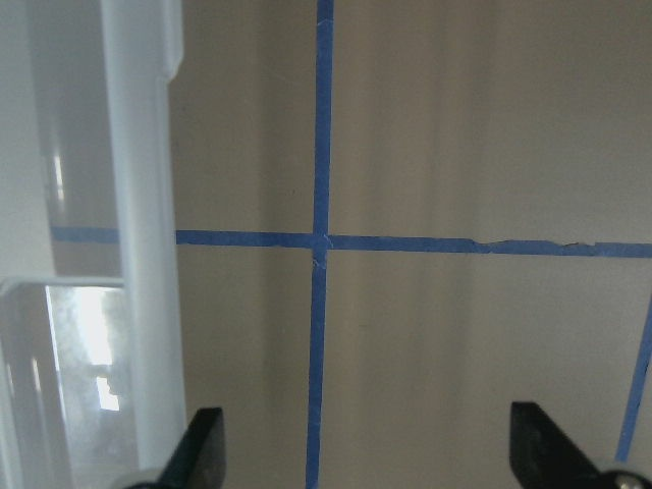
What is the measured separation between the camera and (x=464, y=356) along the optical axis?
1.127 ft

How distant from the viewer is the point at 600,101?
0.982 ft

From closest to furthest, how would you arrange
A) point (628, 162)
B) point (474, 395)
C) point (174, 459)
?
1. point (174, 459)
2. point (628, 162)
3. point (474, 395)

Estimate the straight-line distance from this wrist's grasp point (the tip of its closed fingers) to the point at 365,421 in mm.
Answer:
211

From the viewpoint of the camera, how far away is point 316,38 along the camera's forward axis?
288 mm

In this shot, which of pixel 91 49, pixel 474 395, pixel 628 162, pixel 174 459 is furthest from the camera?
pixel 474 395

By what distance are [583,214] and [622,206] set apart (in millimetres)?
27

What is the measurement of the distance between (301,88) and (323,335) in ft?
0.553

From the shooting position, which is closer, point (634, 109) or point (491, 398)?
point (634, 109)

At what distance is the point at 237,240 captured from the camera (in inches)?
12.57

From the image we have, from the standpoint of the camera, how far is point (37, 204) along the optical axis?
30.8 cm

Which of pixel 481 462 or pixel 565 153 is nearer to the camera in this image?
pixel 565 153

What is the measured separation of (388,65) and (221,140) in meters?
0.114

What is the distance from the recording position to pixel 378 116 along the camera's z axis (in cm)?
30.0

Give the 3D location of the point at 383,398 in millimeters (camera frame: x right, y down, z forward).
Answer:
(41, 115, 352)

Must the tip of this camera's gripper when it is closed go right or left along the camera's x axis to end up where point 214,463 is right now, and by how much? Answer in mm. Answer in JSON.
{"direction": "left", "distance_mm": 44}

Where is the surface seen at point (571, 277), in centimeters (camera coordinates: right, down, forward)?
(16.9, 2.3, 32.9)

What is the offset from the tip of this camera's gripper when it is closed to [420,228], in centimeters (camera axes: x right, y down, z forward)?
(5.0, -6.8, 15.9)

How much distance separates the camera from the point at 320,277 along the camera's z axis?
12.87 inches

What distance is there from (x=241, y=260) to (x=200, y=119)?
0.313ft

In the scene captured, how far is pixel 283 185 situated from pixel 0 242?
7.46 inches

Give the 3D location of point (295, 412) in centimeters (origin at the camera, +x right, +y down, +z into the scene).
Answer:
(-2.4, 12.5, 35.4)

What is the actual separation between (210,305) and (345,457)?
159mm

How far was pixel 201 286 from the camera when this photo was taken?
0.327m

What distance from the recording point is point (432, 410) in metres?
0.355

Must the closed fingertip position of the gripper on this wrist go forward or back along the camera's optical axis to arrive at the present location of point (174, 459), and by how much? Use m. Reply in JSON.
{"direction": "back", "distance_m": 0.045}
